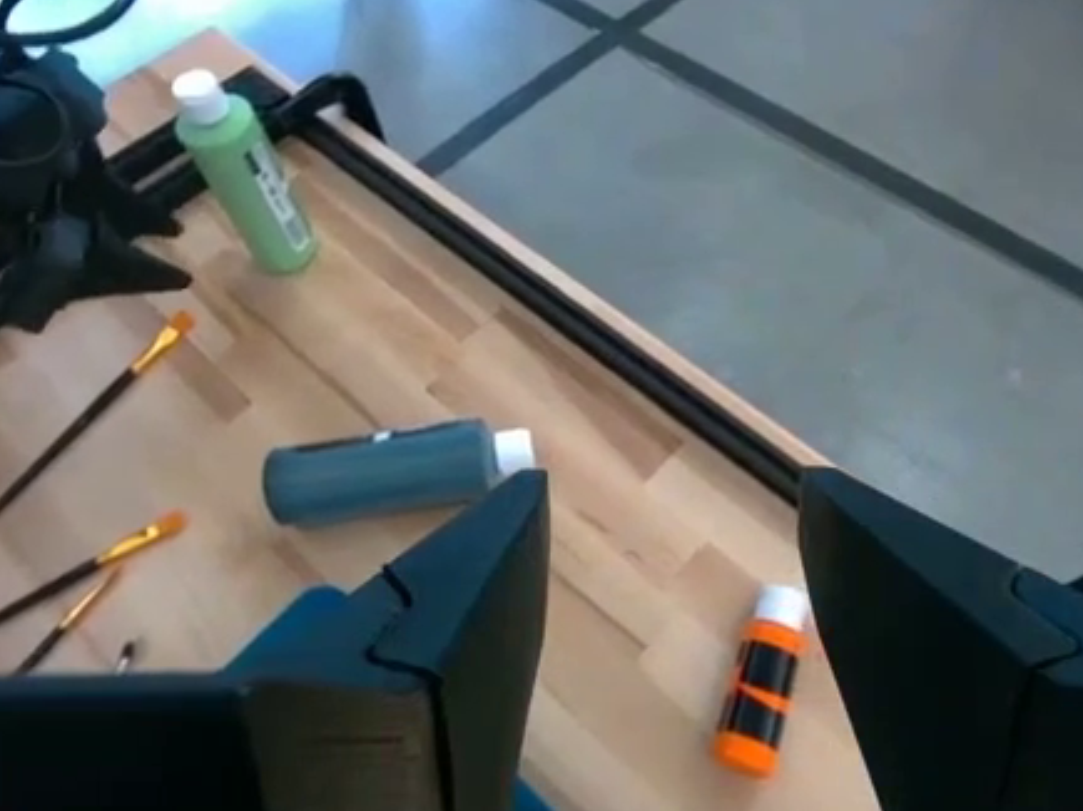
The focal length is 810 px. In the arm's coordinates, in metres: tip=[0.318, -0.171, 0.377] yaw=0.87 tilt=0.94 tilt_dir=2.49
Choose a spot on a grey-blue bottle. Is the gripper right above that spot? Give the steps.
Grey-blue bottle: at (429, 466)
Where the gripper would land: (692, 799)
Error right in the picture: about -0.150 m
Error up in the picture: about 0.176 m
Picture right, in the arm's axes = (cos(yaw), sin(yaw)) = (cos(0.87), sin(0.87)) = (0.645, 0.764)
Picture up, in the arm's axes = (-sin(yaw), cos(yaw)) = (-0.764, 0.645)
Move = error right * picture right + error up * picture up = -0.150 * (0.645, 0.764) + 0.176 * (-0.764, 0.645) = (-0.231, -0.001) m
Target = tip + move = (0.318, -0.171) + (-0.231, -0.001) = (0.087, -0.172) m
Length of the move = sqrt((-0.231)^2 + (-0.001)^2) = 0.231 m
Lined up (within 0.02 m)? 0.231 >= 0.02, so no
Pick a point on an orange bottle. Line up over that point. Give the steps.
Orange bottle: at (755, 712)
Where the gripper would land: (692, 799)
Error right in the picture: about 0.034 m
Error up in the picture: about 0.038 m
Picture right, in the arm's axes = (cos(yaw), sin(yaw)) = (cos(0.87), sin(0.87)) = (0.645, 0.764)
Picture up, in the arm's axes = (-sin(yaw), cos(yaw)) = (-0.764, 0.645)
Move = error right * picture right + error up * picture up = 0.034 * (0.645, 0.764) + 0.038 * (-0.764, 0.645) = (-0.007, 0.050) m
Target = tip + move = (0.318, -0.171) + (-0.007, 0.050) = (0.311, -0.121) m
Length of the move = sqrt((-0.007)^2 + 0.050^2) = 0.050 m
Already lined up (within 0.02 m)? 0.050 >= 0.02, so no
